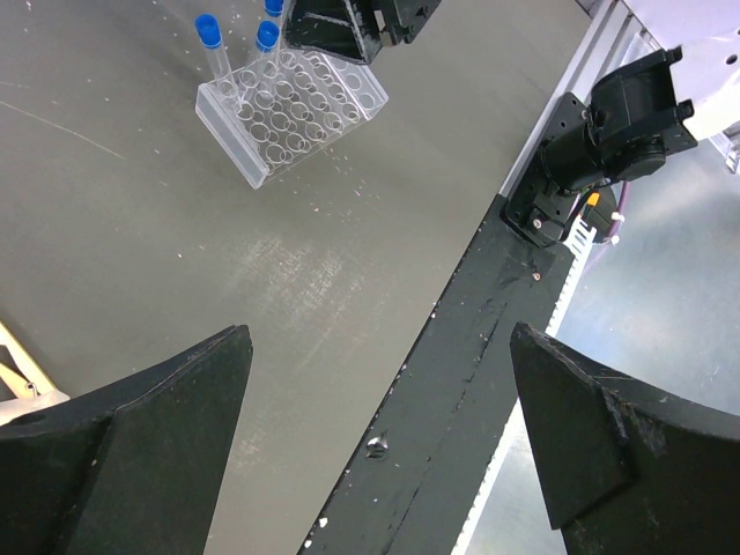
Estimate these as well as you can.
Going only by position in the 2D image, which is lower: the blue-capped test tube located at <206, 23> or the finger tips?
The finger tips
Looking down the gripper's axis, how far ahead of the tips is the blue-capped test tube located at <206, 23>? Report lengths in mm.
About 205 mm
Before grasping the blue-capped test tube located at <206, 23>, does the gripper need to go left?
Yes
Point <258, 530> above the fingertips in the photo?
No
